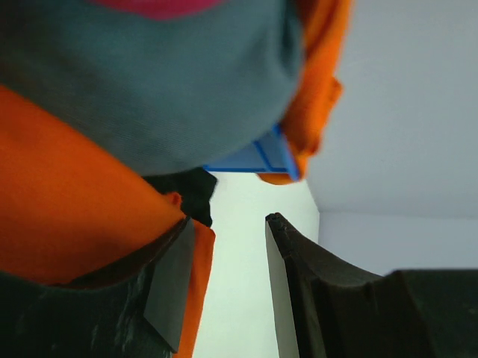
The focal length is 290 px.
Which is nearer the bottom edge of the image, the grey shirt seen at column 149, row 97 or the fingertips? The fingertips
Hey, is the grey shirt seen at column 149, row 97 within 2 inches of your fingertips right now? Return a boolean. False
